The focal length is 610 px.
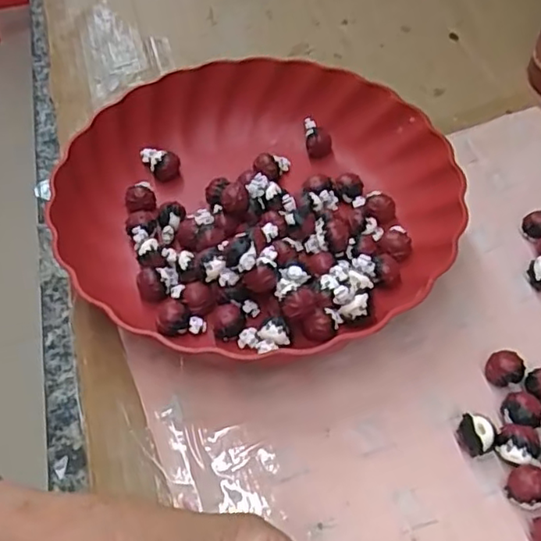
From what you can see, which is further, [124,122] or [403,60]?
[403,60]

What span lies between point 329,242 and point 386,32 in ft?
0.948

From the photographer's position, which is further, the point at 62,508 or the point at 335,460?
the point at 335,460

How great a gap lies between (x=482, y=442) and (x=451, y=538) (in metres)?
0.048

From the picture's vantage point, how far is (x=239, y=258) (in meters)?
0.340

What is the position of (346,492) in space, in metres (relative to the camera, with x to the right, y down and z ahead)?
(0.037, 0.110, 0.303)

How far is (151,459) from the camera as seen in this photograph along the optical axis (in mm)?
317

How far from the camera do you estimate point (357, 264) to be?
0.365 m

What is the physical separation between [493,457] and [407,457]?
0.043 m

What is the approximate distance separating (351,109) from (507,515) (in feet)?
0.940

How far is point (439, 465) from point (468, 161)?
234mm

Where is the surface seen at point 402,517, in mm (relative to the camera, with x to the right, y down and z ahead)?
(64, 119, 298)

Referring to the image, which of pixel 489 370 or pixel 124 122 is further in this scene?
pixel 124 122

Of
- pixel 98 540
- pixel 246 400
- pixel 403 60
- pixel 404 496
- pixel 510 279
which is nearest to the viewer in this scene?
pixel 98 540

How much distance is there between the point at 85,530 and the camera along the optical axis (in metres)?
0.210

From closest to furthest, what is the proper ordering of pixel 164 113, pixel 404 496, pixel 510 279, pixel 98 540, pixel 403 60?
pixel 98 540 < pixel 404 496 < pixel 510 279 < pixel 164 113 < pixel 403 60

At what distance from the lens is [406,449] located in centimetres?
32.1

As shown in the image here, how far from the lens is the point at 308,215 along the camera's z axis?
38.4 cm

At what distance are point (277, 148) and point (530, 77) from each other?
0.225 meters

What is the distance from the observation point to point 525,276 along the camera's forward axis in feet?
1.260

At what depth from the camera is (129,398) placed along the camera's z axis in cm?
33.9

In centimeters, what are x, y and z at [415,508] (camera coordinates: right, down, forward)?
(7.1, 11.6, 30.1)

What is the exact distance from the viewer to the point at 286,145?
1.519 feet
